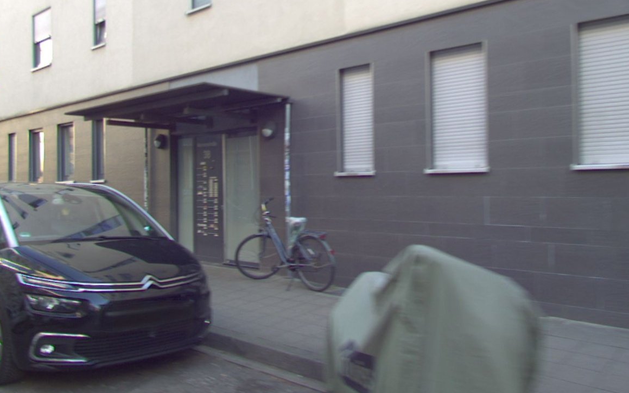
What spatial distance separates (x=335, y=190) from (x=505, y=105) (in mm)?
2486

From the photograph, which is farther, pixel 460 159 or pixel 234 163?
pixel 234 163

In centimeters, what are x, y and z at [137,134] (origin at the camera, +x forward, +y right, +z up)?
(1046, -342, 117)

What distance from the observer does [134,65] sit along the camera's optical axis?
34.7 feet

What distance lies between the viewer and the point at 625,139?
16.5 ft

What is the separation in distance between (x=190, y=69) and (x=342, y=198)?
156 inches

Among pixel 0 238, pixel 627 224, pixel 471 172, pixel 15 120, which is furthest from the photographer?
pixel 15 120

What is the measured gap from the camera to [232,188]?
352 inches

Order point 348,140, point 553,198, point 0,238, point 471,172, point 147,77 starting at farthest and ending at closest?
point 147,77
point 348,140
point 471,172
point 553,198
point 0,238

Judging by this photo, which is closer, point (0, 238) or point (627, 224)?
point (0, 238)

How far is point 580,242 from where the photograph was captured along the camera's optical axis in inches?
206

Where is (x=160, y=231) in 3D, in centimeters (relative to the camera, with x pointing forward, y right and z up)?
(550, -155, -34)

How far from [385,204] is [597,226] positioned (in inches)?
95.0

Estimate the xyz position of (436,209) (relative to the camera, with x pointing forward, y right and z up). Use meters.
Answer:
(6.27, 1.41, -0.14)

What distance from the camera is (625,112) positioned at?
5057 mm

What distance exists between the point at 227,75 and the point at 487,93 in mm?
4380

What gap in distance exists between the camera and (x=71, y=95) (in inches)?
488

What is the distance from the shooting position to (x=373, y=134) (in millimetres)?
6854

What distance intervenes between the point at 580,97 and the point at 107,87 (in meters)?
9.32

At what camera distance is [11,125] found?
14845 mm

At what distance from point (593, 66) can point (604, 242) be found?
165 cm

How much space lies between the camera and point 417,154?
6.40 m

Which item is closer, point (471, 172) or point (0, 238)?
point (0, 238)
